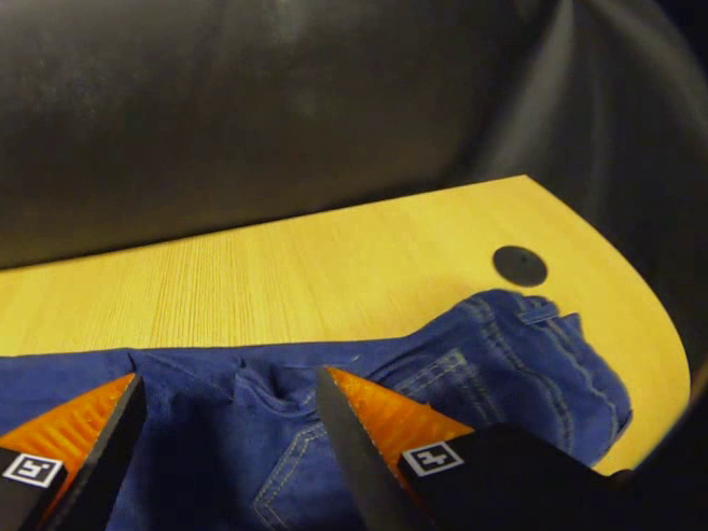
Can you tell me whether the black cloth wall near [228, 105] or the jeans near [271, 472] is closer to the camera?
The jeans.
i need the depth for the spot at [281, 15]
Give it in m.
0.202 m.
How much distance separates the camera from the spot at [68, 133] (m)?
0.186 m.
